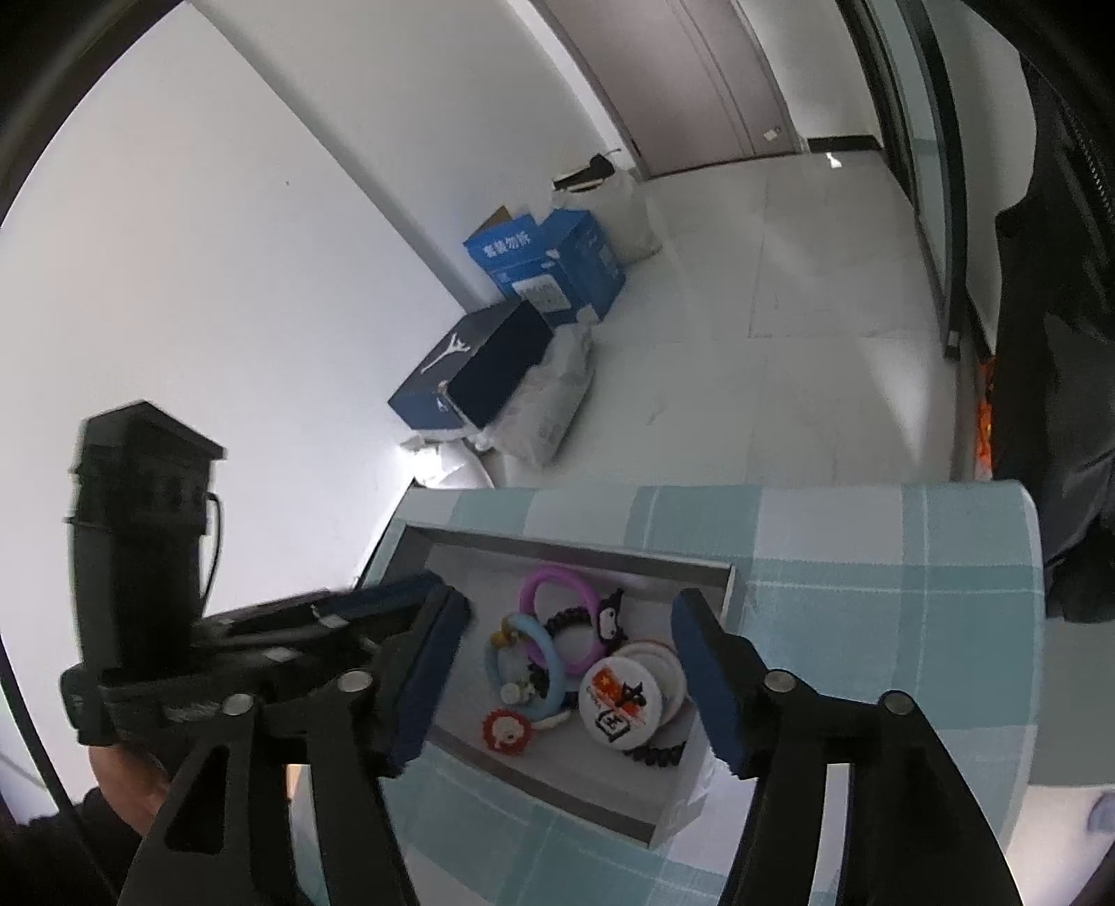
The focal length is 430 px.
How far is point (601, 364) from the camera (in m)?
1.045
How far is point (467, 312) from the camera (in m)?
1.147
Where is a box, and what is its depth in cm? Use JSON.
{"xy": [466, 378], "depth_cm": 83.6}
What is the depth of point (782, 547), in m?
0.181
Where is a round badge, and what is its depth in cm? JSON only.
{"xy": [621, 696], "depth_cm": 16.3}
